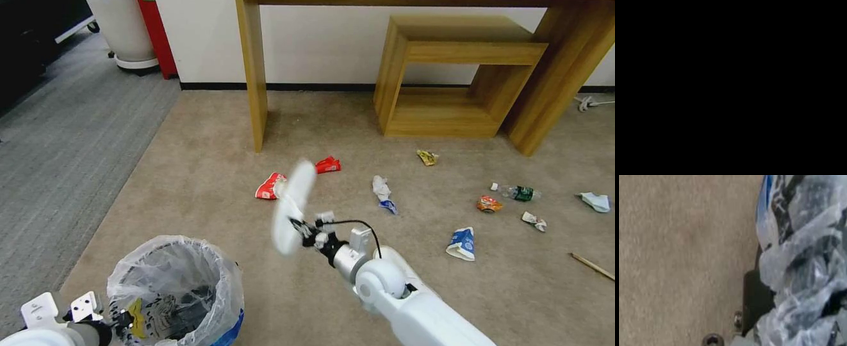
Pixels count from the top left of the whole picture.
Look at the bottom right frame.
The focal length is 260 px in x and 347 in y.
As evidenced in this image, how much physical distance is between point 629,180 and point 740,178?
6.25 inches

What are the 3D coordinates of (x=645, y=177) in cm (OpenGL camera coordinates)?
(-12.2, 8.7, -37.3)

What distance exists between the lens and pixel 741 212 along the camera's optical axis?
0.392 m

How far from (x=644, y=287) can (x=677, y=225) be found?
0.079m

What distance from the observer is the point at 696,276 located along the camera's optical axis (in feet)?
1.228

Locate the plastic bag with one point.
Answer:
(813, 307)

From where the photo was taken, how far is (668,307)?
14.42 inches

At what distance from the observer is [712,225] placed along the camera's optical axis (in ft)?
1.254

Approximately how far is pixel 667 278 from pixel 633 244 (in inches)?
2.28

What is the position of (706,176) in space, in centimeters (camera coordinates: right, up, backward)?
(-3.8, 9.3, -38.5)

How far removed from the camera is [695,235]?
378mm

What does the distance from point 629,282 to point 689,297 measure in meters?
0.082

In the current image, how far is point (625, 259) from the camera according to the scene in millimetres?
363

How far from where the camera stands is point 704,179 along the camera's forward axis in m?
0.384

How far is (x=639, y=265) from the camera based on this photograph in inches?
14.36
